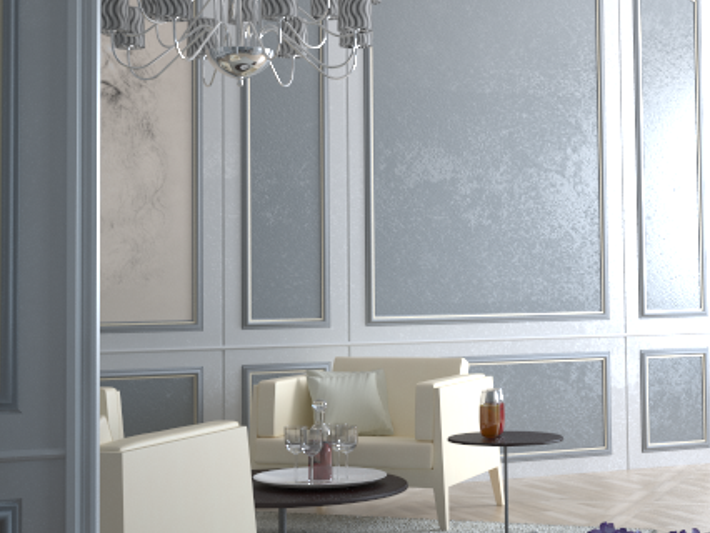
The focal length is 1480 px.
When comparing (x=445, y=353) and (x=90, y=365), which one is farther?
(x=445, y=353)

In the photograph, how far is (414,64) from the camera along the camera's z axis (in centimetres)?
687

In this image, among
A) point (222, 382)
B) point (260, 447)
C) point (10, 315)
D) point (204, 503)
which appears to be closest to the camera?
point (10, 315)

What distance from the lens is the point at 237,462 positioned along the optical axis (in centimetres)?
421

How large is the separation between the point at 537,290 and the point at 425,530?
1.85 metres

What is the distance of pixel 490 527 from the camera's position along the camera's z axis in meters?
5.61

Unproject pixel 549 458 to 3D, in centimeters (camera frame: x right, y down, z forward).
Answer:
(93, 92, 710)

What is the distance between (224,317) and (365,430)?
34.8 inches

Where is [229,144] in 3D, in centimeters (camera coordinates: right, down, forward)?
(-55, -54, 653)

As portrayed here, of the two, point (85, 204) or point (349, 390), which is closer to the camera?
point (85, 204)

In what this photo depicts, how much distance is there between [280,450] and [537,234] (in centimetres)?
193

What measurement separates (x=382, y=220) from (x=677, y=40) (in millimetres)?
1893

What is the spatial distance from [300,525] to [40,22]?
3479mm

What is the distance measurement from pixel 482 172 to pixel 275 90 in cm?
109

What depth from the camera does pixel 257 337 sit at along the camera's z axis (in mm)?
6569

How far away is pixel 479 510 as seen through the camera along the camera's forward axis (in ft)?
20.0

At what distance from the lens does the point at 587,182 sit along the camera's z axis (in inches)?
284

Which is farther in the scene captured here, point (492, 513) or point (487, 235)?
point (487, 235)

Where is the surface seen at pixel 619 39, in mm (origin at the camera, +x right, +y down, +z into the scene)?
(1323, -1139, 7294)

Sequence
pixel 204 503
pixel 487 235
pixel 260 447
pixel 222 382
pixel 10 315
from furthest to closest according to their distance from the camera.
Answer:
pixel 487 235 > pixel 222 382 > pixel 260 447 > pixel 204 503 > pixel 10 315

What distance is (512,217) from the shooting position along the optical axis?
23.1 ft

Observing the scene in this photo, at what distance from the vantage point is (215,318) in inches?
256

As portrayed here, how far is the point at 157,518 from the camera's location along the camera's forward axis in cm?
380
